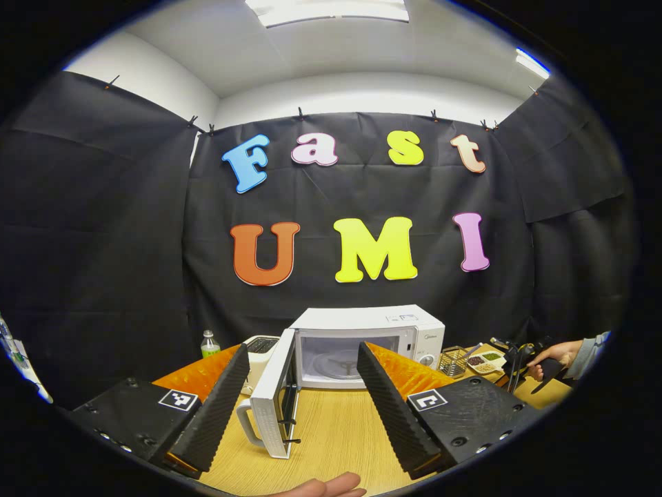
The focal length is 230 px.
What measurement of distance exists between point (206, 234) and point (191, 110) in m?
1.42

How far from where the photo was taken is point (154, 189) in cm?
70.2

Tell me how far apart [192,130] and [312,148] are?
0.70 meters

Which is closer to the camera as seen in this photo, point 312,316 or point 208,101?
point 312,316

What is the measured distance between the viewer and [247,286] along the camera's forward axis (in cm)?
84.7

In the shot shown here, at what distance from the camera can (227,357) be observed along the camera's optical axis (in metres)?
0.11

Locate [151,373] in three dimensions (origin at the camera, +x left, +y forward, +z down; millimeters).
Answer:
(745, 547, 611)

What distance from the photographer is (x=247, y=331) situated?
0.82 m

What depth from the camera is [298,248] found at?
2.880ft

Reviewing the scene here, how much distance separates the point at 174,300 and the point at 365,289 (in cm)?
82.0

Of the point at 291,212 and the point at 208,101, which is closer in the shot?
the point at 291,212

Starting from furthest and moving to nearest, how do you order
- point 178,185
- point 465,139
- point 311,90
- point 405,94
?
point 311,90 > point 405,94 > point 465,139 > point 178,185

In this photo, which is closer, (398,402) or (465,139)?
(398,402)

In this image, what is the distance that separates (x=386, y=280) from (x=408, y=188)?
0.47 m

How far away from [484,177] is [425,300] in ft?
2.51

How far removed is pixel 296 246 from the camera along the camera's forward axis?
2.884 ft

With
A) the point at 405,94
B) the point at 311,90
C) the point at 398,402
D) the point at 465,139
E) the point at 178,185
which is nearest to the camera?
the point at 398,402

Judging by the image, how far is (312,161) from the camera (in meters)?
0.94

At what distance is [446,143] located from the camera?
0.94 m

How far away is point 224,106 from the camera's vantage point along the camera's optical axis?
1.44 metres

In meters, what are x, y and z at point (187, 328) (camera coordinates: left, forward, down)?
(0.643, 0.783, 0.417)

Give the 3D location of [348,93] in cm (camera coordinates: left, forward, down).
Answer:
(-16.6, 124.3, -129.1)

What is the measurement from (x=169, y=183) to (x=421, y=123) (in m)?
1.34
